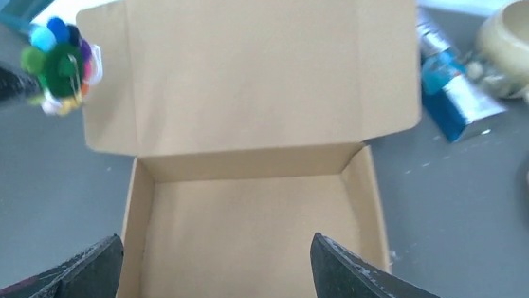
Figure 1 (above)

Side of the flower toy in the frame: left.
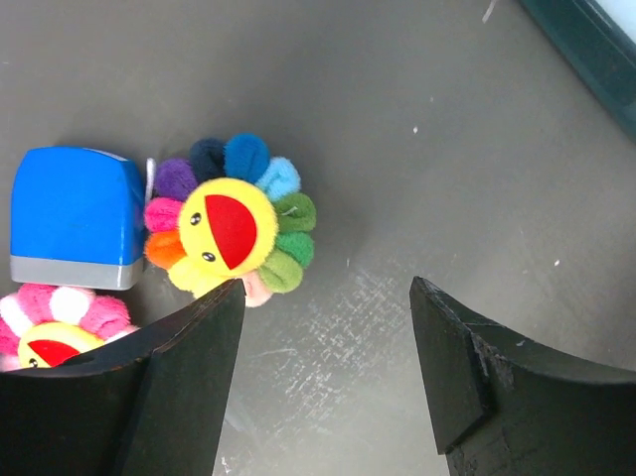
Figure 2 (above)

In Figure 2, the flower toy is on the left.
